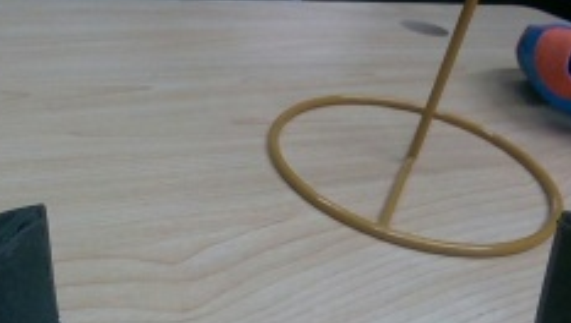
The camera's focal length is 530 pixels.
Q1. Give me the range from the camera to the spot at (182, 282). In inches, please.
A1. 7.6in

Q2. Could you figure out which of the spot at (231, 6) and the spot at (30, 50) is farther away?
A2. The spot at (231, 6)

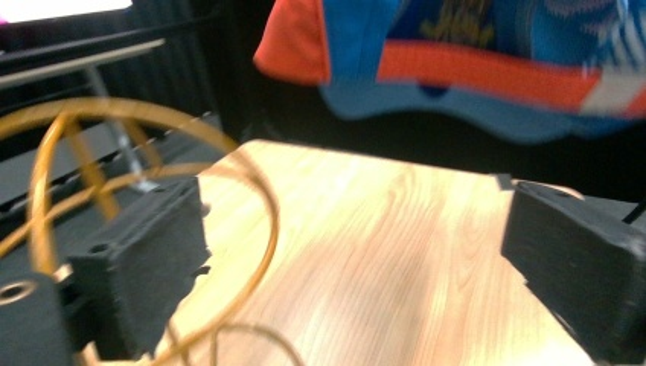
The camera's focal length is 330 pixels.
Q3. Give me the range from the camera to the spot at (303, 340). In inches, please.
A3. 12.4in

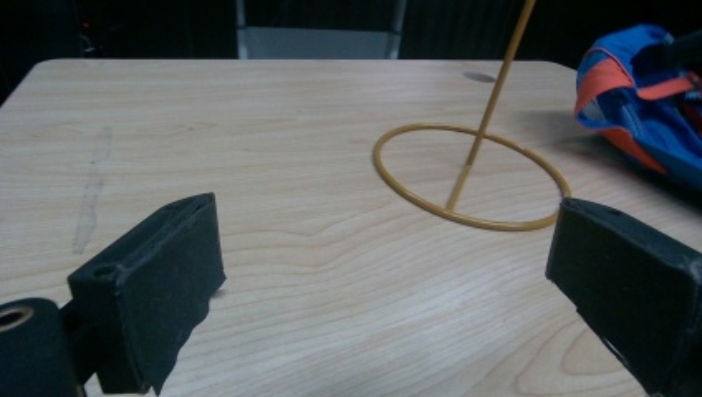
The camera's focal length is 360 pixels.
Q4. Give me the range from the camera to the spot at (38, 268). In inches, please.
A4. 6.8in

